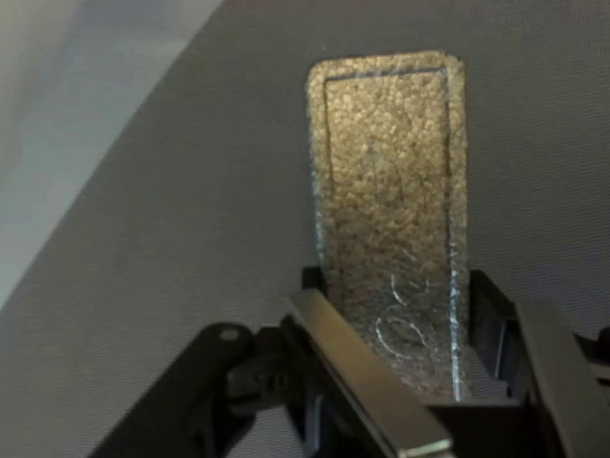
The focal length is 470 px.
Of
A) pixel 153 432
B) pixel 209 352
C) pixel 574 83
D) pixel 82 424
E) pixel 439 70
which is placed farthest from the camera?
pixel 82 424

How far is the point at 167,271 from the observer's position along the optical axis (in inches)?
9.28

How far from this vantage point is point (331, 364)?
0.312 feet

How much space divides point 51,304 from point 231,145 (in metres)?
0.130

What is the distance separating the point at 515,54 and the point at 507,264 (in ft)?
0.304

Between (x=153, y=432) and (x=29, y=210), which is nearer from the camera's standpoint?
(x=153, y=432)

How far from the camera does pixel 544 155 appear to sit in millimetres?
205

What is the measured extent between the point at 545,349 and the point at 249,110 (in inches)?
6.25

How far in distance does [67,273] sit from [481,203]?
0.687 feet

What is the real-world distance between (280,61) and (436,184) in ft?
0.333

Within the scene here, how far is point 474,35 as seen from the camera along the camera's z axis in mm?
200

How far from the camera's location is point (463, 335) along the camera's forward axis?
158 millimetres

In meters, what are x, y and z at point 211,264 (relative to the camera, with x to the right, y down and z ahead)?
(-0.047, 0.018, 0.232)

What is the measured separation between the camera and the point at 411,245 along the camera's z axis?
0.509ft

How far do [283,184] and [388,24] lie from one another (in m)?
0.084

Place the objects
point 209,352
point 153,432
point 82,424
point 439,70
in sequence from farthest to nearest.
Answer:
point 82,424 > point 439,70 > point 209,352 > point 153,432

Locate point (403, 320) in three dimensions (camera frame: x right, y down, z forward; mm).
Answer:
(34, 31, 159)

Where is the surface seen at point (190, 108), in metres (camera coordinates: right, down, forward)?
(-0.054, -0.057, 0.220)

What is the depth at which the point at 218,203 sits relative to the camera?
226mm

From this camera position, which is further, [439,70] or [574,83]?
[574,83]

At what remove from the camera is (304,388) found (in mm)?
114

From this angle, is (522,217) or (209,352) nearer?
(209,352)

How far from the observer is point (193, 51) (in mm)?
216
